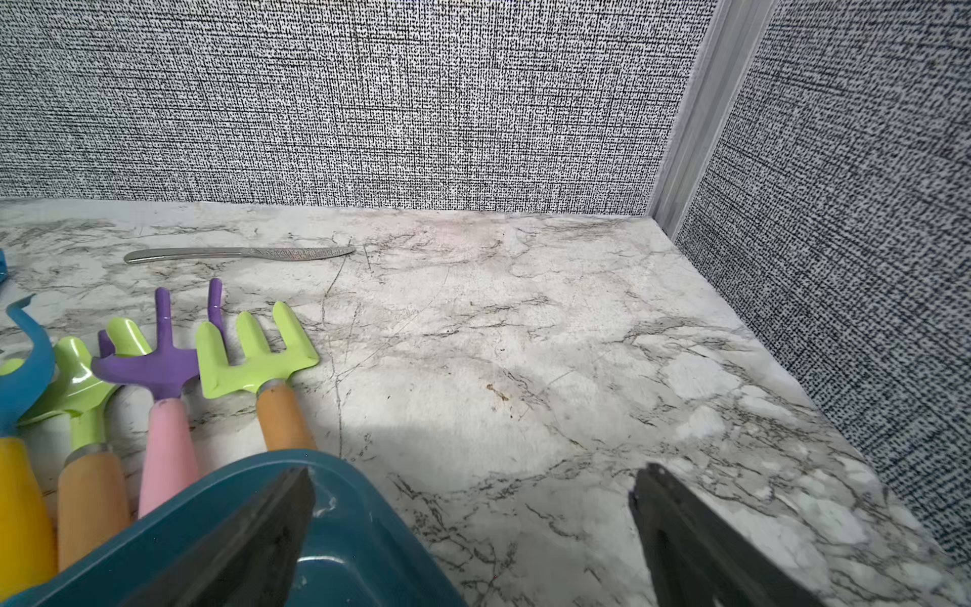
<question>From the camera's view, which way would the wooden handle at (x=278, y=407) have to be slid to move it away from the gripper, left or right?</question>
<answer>Left</answer>
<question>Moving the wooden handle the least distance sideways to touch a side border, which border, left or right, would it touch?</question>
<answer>Left</answer>
